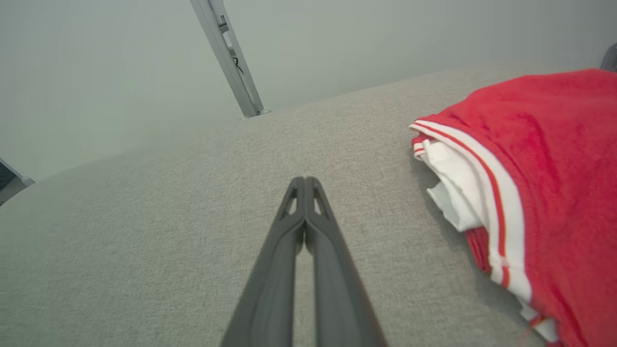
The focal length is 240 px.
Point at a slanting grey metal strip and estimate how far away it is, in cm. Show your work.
Pixel: (231, 63)
Edge pixels: (217, 60), (241, 50)
Span in the image = sqrt((241 - 217)^2 + (60 - 50)^2) = 26 px
True span ≈ 6.9 cm
Distance = focal length * true span / span in the image = 240 * 6.9 / 26 = 63.7 cm
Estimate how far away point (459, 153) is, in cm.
15.6
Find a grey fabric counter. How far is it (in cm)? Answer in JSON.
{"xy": [135, 232], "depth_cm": 24.3}
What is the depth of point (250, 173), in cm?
26.7
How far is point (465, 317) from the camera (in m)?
0.13
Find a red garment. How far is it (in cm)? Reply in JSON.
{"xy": [555, 158], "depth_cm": 12.4}
